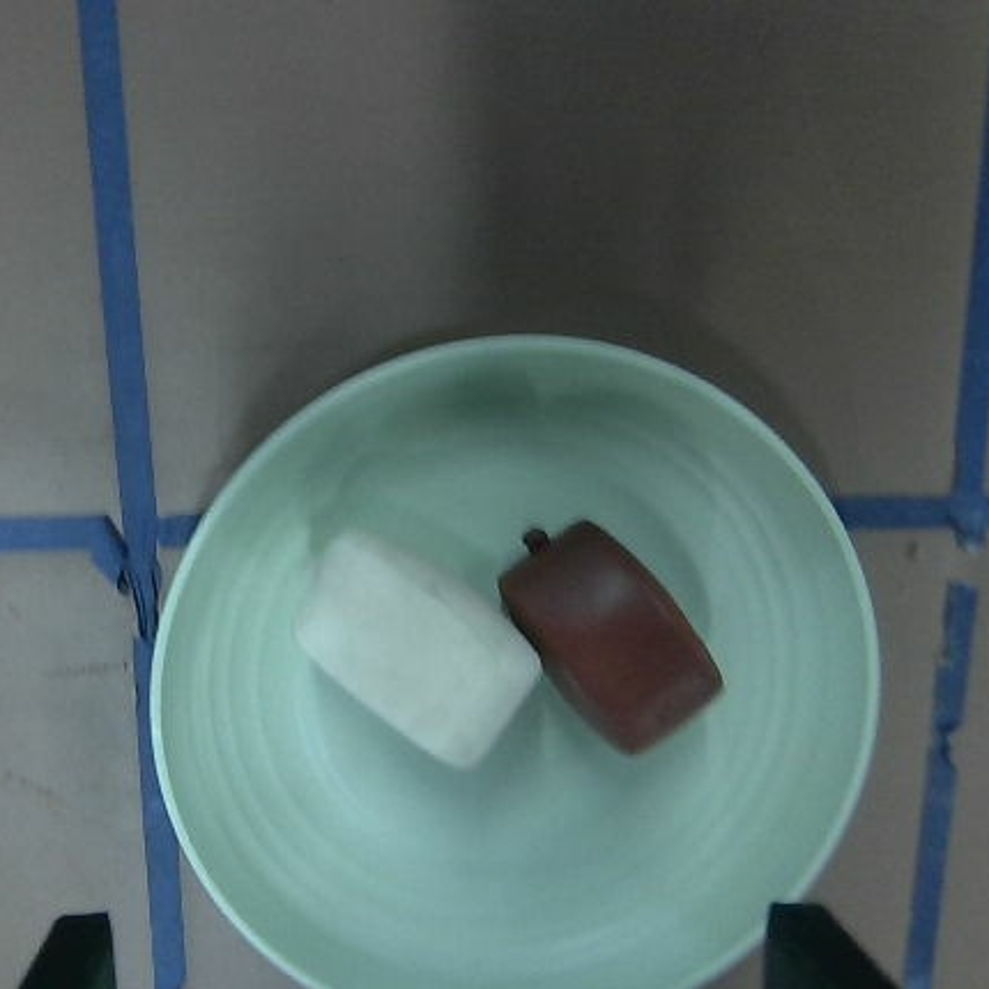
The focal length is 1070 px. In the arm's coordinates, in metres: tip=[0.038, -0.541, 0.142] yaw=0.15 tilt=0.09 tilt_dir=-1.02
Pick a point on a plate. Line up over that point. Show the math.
Plate: at (550, 891)
Spot straight below the gripper: (385, 699)
Error right in the picture ~ 0.052 m
Error up in the picture ~ -0.079 m
Picture right, in the arm's axes = (cos(yaw), sin(yaw)) = (cos(0.15), sin(0.15)) = (0.989, 0.149)
Picture up, in the arm's axes = (-sin(yaw), cos(yaw)) = (-0.149, 0.989)
Move = error right * picture right + error up * picture up = 0.052 * (0.989, 0.149) + (-0.079) * (-0.149, 0.989) = (0.063, -0.070) m
Goal = tip + move = (0.038, -0.541) + (0.063, -0.070) = (0.101, -0.611) m
Length of the move = sqrt(0.063**2 + (-0.070)**2) = 0.094 m
Lined up before the move (within 0.02 m)? 0.094 >= 0.02, so no
